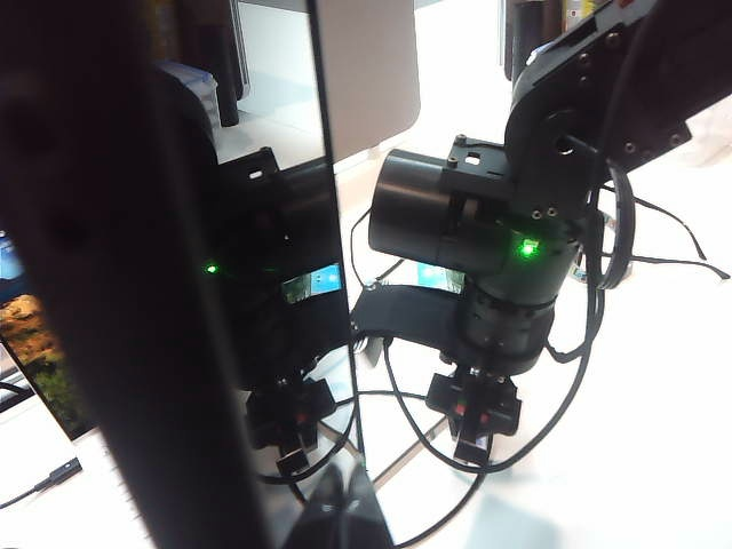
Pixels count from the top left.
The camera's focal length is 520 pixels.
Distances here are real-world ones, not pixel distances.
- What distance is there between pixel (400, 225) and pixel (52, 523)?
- About 352mm.
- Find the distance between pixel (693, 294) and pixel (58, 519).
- Close to 577mm.
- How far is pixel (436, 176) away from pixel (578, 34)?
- About 89mm, straight-line.
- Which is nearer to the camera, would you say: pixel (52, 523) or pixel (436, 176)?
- Looks like pixel (436, 176).
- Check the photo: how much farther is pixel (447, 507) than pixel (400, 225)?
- Pixel (447, 507) is 84mm farther back.
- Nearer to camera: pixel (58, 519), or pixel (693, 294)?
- Pixel (58, 519), it seems.
